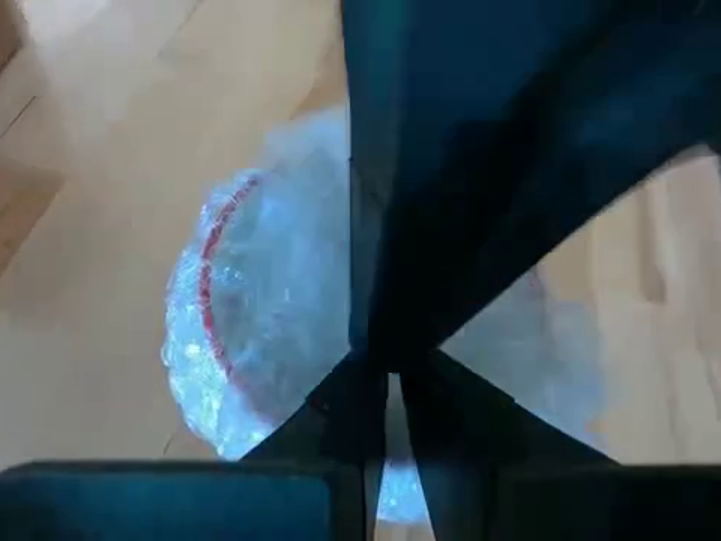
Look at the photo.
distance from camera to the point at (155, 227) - 216 mm.
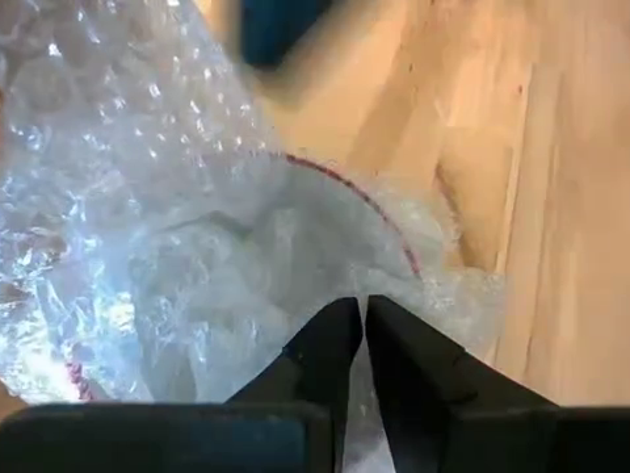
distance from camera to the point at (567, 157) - 240 mm.
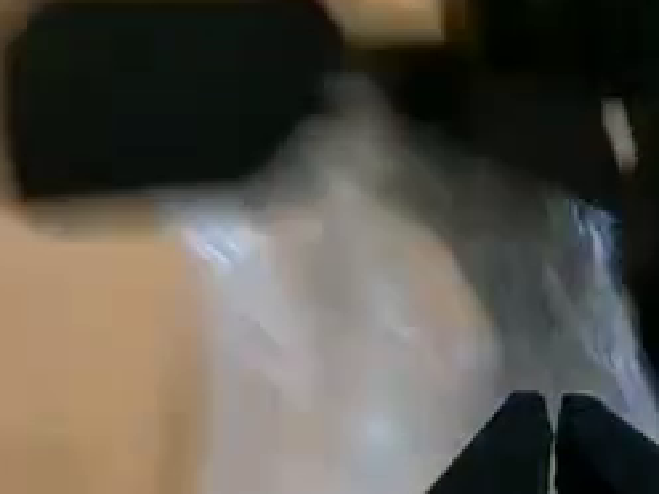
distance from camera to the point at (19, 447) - 209 mm.
